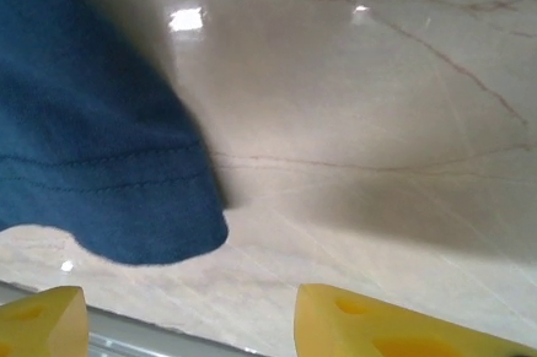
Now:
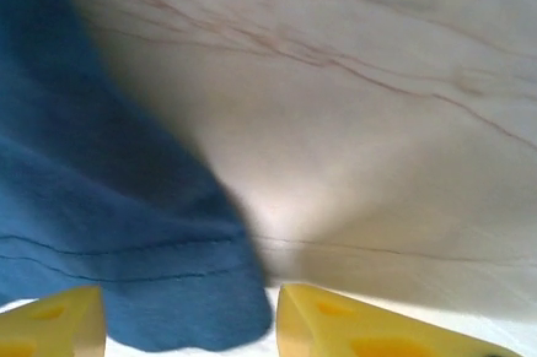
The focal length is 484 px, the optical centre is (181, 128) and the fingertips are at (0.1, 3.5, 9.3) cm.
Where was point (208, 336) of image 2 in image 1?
[165, 247]
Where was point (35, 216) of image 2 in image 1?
[22, 130]
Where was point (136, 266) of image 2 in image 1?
[105, 174]
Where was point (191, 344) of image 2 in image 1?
[150, 255]
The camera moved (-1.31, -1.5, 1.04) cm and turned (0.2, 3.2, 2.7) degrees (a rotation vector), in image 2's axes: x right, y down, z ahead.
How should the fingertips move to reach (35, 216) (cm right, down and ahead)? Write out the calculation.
In image 1: (22, 130)
Lens distortion: small
Without the rotation = (22, 130) rotated by (-0.2, -3.2, -2.7) degrees = (-8, 140)
Parallax in y = 140 - 216 = -76 px
Pixels from centre = 140 - 128 = 12 px
Depth = (focal length * move down - pixels from centre * move ahead) / parallax = (484 * (-1.5) - 12 * 1.04) / (-76) = (-726 - 12.48) / (-76) = -738.48 / (-76) = 9.7 cm
Right of the camera = (x - centre x) * depth / focal length = (35 - 181) * 9.7 / 484 = -2.9 cm
Down from the camera = (y - centre y) * depth / focal length = (216 - 128) * 9.7 / 484 = 1.8 cm
From the fingertips = (right, down, depth) - fingertips = (-2.9, 1.8, 9.7) - (0.1, 3.5, 9.3) = (-3.0, -1.7, 0.4) cm
Would the fingertips close on that exact spot? maybe
